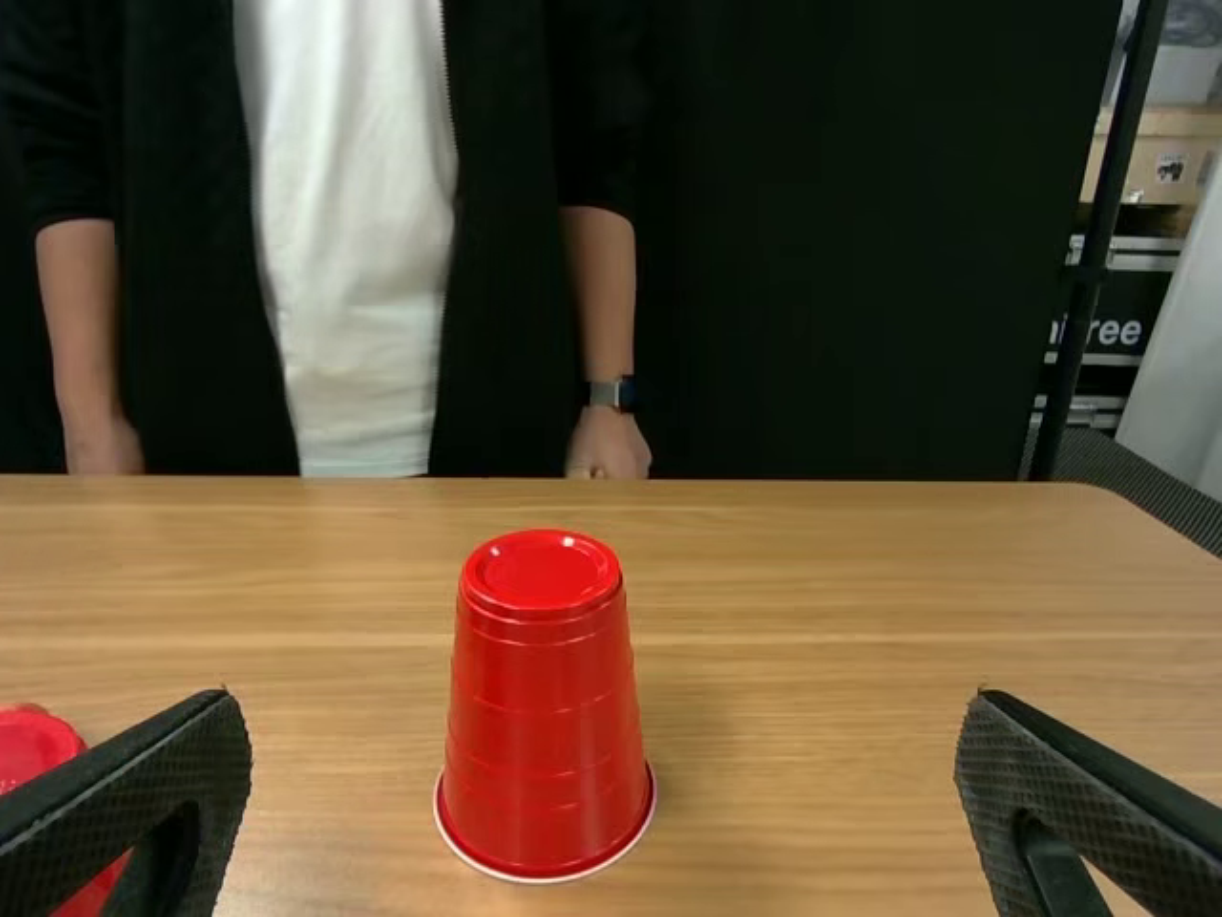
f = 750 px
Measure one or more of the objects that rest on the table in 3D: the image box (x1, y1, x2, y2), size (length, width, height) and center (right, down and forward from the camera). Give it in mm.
1. red plastic cup: [433, 531, 655, 883], [72, 71, 114], [-26, 102, 293] mm

